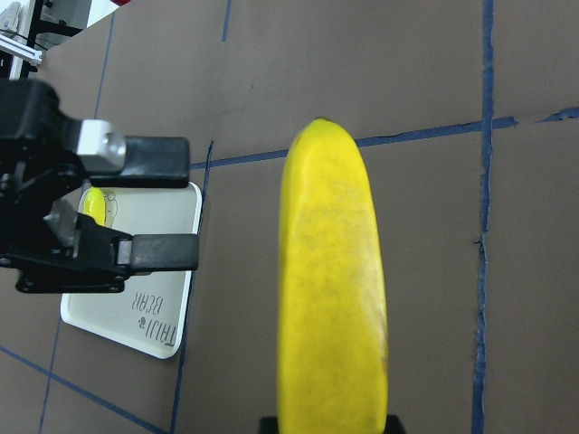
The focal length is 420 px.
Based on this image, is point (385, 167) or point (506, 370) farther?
point (385, 167)

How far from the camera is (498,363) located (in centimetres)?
35.3

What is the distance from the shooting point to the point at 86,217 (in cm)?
29.1

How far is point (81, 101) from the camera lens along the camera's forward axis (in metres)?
0.976

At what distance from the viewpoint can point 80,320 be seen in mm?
789

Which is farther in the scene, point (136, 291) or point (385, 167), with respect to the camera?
point (136, 291)

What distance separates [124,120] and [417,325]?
69.2 centimetres

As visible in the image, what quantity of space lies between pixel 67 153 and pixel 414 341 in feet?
1.099

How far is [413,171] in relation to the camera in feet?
1.418

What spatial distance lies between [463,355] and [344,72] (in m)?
0.343

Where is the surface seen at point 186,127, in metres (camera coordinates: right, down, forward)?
(-0.173, -0.146, 0.697)

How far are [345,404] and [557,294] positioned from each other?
300 mm

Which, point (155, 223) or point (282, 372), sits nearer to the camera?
point (282, 372)

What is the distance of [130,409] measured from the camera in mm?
652

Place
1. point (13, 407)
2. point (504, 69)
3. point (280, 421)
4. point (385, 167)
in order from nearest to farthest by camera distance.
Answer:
1. point (280, 421)
2. point (504, 69)
3. point (385, 167)
4. point (13, 407)

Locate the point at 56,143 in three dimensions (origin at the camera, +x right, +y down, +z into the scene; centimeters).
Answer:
(-11.6, -3.6, 20.7)

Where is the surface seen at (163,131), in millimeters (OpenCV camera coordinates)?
(-225, -149, 739)

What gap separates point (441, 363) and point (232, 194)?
0.352 m

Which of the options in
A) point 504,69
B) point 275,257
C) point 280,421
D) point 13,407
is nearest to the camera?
point 280,421

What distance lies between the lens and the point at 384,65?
1.570ft

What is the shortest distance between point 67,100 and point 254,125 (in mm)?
681

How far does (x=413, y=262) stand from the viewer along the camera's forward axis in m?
0.415

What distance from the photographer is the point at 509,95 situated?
1.268 ft
